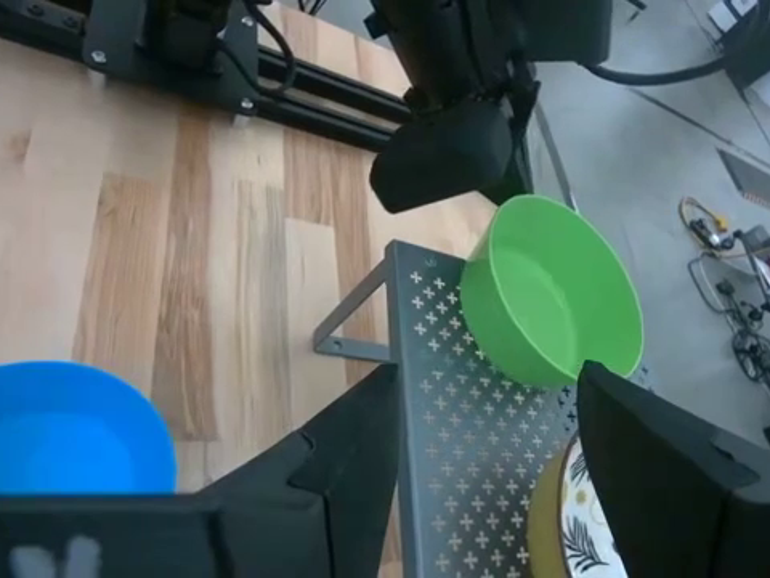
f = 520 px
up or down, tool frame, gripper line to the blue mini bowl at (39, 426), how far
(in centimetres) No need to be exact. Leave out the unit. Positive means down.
+11
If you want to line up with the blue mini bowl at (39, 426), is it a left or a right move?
left
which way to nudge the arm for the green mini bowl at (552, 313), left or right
right
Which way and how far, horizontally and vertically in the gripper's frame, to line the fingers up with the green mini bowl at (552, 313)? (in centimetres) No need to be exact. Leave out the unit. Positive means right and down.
+6, +7
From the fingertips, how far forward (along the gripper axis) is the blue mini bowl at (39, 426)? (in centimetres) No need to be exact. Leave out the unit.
14
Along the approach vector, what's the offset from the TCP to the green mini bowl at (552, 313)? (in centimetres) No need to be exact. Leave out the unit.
21
